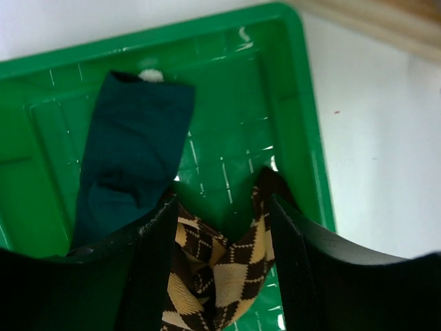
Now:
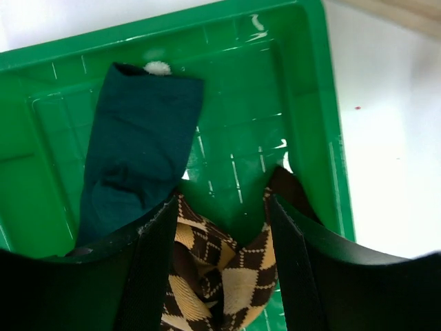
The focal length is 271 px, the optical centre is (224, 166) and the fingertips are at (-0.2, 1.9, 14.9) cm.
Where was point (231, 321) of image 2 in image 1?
[223, 313]
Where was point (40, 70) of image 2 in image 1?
[39, 77]
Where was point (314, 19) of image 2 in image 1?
[293, 32]
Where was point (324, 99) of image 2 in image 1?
[304, 104]
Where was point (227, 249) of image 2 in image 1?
[218, 247]
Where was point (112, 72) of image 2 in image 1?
[108, 79]
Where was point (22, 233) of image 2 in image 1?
[21, 233]
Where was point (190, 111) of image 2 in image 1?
[182, 116]
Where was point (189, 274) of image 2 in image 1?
[182, 270]
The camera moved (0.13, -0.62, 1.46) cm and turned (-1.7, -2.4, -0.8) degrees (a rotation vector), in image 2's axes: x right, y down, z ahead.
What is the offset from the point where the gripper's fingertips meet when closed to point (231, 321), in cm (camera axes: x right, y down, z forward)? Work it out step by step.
Same point in image 1: (223, 313)
Lens distortion: small
Without the rotation = (223, 313) rotated by (1.7, 2.4, 0.8) degrees = (232, 303)
Disparity in y = 303 - 321 = -18 px
Pixels from centre = 303 - 166 = 137 px
Depth = (focal length × move down - pixels from centre × move ahead) / disparity = (271 × (-0.62) - 137 × 1.46) / (-18) = (-168.02 - 200.02) / (-18) = -368.04 / (-18) = 20.4 cm
Right of the camera ≈ 0.6 cm
Down from the camera ≈ 11.8 cm
Offset = (right, down, depth) - fingertips = (0.6, 11.8, 20.4) - (-0.2, 1.9, 14.9) = (0.8, 9.9, 5.5) cm
Between the fingers? no
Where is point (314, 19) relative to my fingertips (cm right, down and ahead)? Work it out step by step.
Same point in image 1: (293, 32)
Lens distortion: small
Without the rotation = (293, 32) rotated by (1.7, 2.4, 0.8) degrees = (308, 21)
Disparity in x = 308 - 314 = -6 px, too small to triangulate
Depth by eye ≈ 16.2 cm
Right of the camera = (x - centre x) × depth / focal length = (314 - 224) × 16.2 / 271 = 5.4 cm
Down from the camera = (y - centre y) × depth / focal length = (19 - 166) × 16.2 / 271 = -8.8 cm
Offset = (right, down, depth) - fingertips = (5.4, -8.8, 16.2) - (-0.2, 1.9, 14.9) = (5.6, -10.7, 1.3) cm
Between the fingers? no
